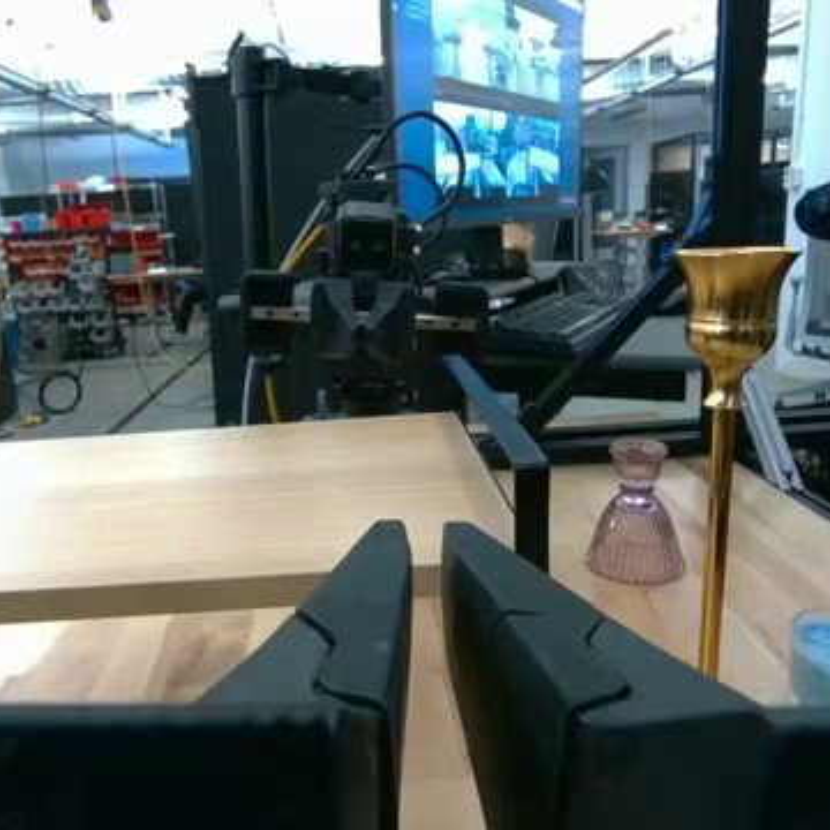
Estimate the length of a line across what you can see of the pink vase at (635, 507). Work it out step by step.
True size ≈ 11.7 cm
Edges: (635, 439), (635, 584)
Size in the image = 584 - 439 = 145 px
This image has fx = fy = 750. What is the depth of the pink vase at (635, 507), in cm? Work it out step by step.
Depth = focal length × true size / size in the image = 750 × 11.7 / 145 = 60.5 cm
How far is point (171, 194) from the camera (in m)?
4.287
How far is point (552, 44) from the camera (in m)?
1.227
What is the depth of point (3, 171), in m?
4.260
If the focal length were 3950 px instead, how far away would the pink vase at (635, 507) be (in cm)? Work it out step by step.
Depth = focal length × true size / size in the image = 3950 × 11.7 / 145 = 318.7 cm
